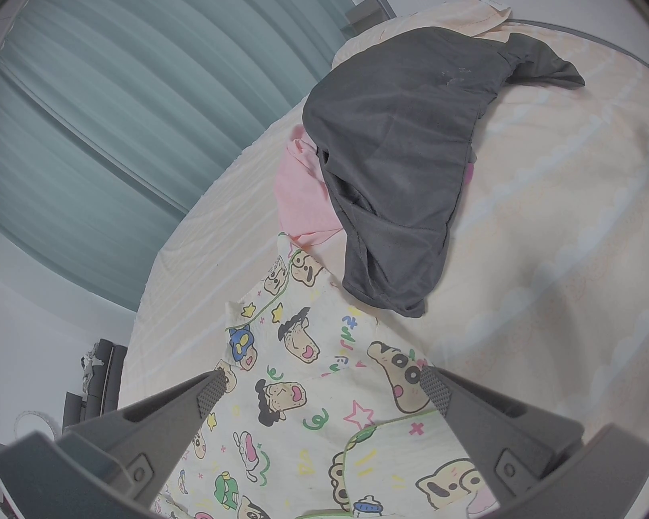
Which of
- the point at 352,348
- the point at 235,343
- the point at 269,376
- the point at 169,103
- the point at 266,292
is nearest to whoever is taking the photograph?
the point at 352,348

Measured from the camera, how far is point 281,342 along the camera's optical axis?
7.57 inches

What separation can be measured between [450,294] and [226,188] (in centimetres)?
77.7

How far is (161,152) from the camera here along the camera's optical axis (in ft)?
3.223

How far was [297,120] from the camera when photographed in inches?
23.61

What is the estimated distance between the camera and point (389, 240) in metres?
0.148

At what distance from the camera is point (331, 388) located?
13.9 cm

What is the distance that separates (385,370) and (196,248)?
24.46 inches

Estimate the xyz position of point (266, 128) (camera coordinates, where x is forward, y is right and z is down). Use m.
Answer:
(1.109, -0.343, -0.797)

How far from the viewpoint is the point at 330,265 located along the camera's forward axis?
0.213m

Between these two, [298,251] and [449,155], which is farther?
[298,251]

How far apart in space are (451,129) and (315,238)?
0.179 meters

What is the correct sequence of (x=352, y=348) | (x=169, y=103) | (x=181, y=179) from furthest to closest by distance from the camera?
1. (x=181, y=179)
2. (x=169, y=103)
3. (x=352, y=348)

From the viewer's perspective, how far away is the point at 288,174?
0.241 metres

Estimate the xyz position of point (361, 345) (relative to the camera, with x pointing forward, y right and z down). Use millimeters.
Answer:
(135, 26, 59)

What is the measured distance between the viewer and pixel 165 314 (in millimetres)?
482

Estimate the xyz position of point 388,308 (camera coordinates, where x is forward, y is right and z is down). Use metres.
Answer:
(0.156, 0.050, 0.038)

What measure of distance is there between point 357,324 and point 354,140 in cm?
16.0

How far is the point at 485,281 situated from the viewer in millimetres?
124

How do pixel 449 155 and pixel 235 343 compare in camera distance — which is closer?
pixel 449 155

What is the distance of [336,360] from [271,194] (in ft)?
1.136

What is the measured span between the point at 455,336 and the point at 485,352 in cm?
2.3

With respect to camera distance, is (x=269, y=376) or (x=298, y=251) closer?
(x=269, y=376)
